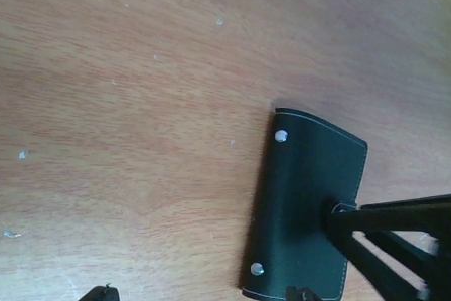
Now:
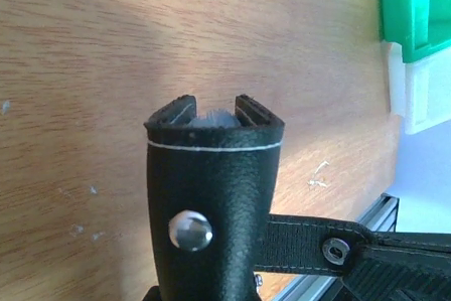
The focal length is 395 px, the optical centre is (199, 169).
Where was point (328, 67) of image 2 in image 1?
[434, 151]
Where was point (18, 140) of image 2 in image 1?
[234, 161]
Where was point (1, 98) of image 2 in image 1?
[230, 138]
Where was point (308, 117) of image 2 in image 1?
[413, 188]
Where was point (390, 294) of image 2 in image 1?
moved
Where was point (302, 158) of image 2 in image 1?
hidden
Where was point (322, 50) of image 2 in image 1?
[428, 137]
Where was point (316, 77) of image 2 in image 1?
[422, 157]
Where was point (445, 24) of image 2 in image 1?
out of view
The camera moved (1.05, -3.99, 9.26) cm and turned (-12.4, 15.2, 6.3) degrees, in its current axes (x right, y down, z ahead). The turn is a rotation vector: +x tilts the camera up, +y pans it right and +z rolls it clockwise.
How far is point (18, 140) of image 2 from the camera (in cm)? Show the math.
In image 1: (234, 161)
Lens distortion: small
Without the rotation = (234, 161) rotated by (12.4, -15.2, -6.3) degrees = (122, 75)
Shift in x = 122 - 18 = 104 px
Pixels from centre = 122 - 199 = -77 px
Depth = (focal length · move right - pixels from centre · move ahead) / shift = (395 · 1.05 - (-77) · 9.26) / 104 = (414.75 - (-713.02)) / 104 = 1127.77 / 104 = 10.8 cm
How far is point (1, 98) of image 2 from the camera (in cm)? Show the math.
In image 1: (230, 138)
Lens distortion: small
Without the rotation = (230, 138) rotated by (12.4, -15.2, -6.3) degrees = (114, 50)
Shift in x = 114 - 1 = 113 px
Pixels from centre = 114 - 199 = -85 px
Depth = (focal length · move right - pixels from centre · move ahead) / shift = (395 · 1.05 - (-85) · 9.26) / 113 = (414.75 - (-787.1)) / 113 = 1201.85 / 113 = 10.6 cm
